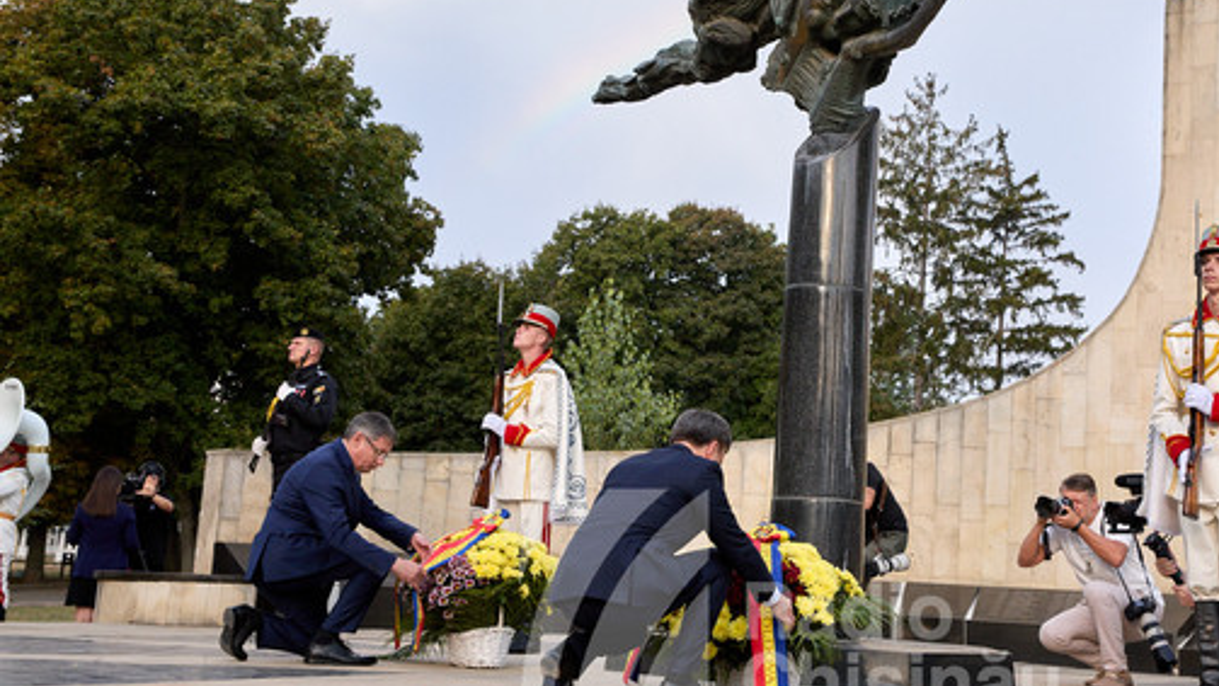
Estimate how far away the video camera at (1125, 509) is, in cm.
828.1
